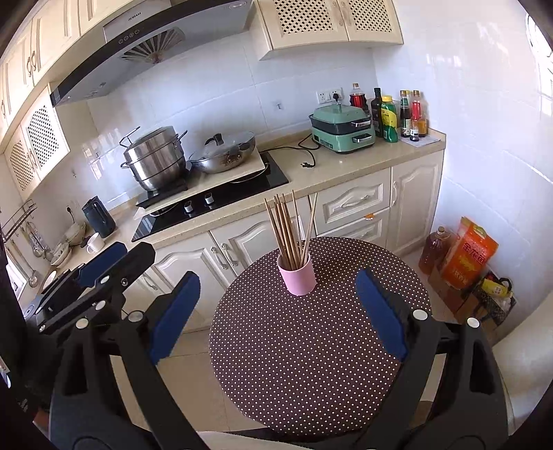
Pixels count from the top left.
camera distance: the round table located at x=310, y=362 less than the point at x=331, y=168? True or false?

True.

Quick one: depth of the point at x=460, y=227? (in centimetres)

About 82.6 centimetres.

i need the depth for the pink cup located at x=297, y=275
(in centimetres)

Estimated at 47.1 centimetres.

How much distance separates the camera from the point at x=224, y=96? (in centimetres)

Roughly 102.6 centimetres from the viewpoint.

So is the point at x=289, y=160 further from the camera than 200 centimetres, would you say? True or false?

False.

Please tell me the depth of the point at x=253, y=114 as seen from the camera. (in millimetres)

It's 1116 millimetres away.

